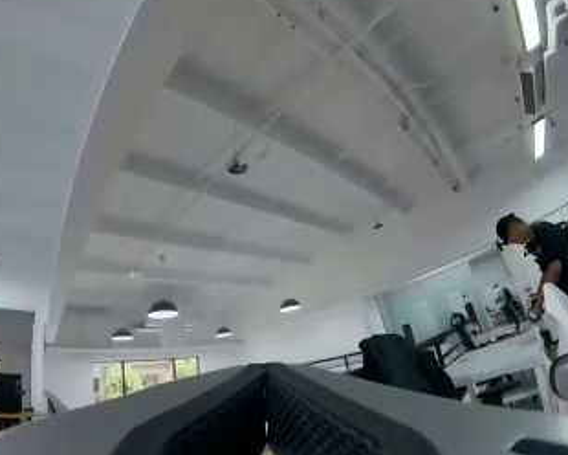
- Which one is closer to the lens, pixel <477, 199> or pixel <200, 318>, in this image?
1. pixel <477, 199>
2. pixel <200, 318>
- 1. pixel <477, 199>
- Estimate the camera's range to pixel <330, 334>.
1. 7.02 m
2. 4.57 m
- 1. 7.02 m
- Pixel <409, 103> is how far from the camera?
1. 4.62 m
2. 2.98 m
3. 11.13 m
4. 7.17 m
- 2. 2.98 m
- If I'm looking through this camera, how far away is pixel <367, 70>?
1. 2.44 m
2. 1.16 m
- 1. 2.44 m
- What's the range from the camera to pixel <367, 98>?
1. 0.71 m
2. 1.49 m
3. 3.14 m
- 3. 3.14 m
